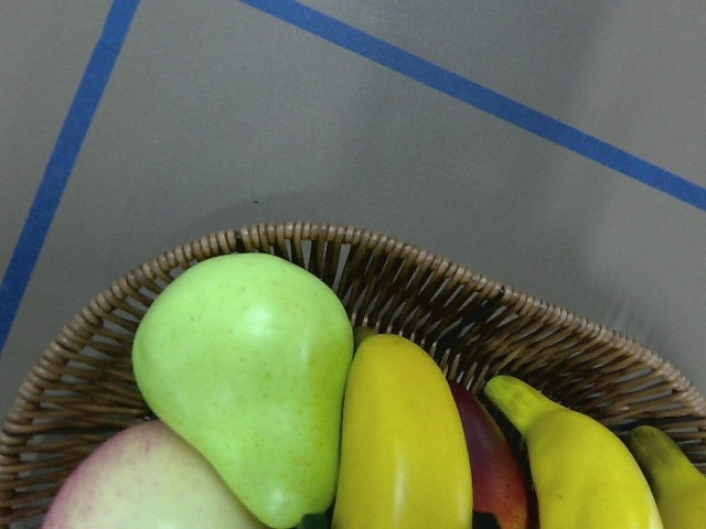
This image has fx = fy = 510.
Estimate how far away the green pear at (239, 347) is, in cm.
16.6
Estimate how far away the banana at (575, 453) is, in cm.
18.1
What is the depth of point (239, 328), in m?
0.155
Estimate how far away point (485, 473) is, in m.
0.179
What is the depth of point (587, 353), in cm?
21.2
